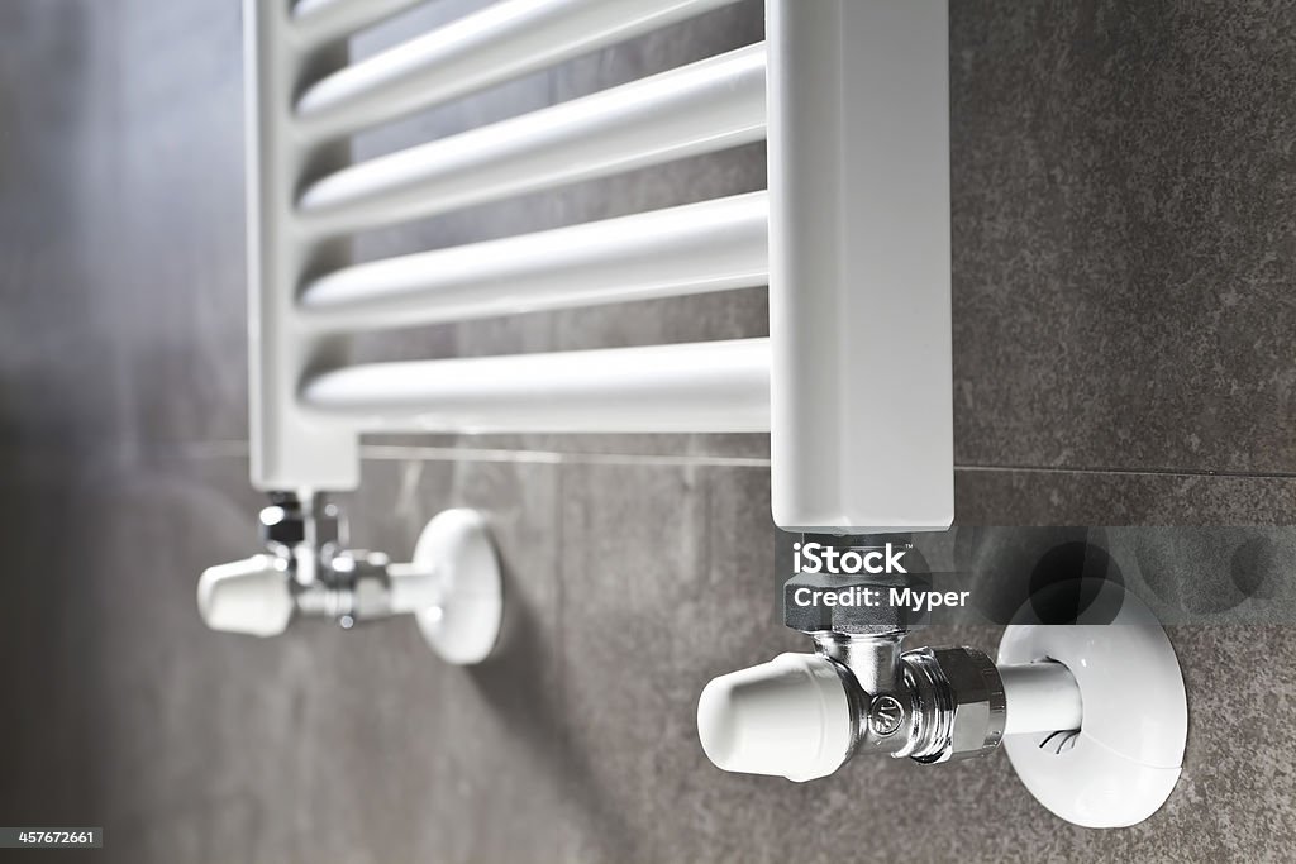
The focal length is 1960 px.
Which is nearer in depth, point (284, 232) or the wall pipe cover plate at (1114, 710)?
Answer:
Pretty sure it's the wall pipe cover plate at (1114, 710).
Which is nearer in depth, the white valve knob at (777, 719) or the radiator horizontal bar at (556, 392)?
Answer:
Pretty sure it's the white valve knob.
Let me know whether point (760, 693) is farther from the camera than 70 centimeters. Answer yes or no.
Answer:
no
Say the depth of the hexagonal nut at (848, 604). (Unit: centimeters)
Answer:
That's 41.6 centimeters.
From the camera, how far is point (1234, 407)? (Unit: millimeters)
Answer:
Looks like 410 millimeters.
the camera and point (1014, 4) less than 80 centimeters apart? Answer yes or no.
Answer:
yes
